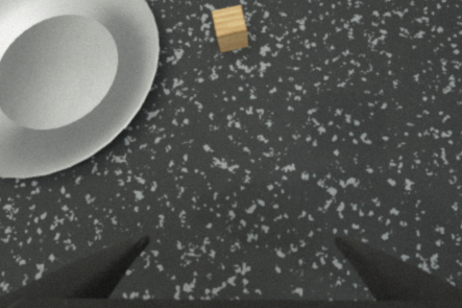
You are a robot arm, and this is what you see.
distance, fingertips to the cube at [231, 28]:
20.0cm.
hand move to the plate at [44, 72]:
Left by 21.6cm; up by 11.7cm; forward by 15.7cm.
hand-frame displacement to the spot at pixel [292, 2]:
Right by 5.6cm; up by 19.6cm; forward by 16.8cm.
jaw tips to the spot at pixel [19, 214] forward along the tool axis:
11.3cm.
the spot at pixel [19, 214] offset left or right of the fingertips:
Left by 21.4cm.
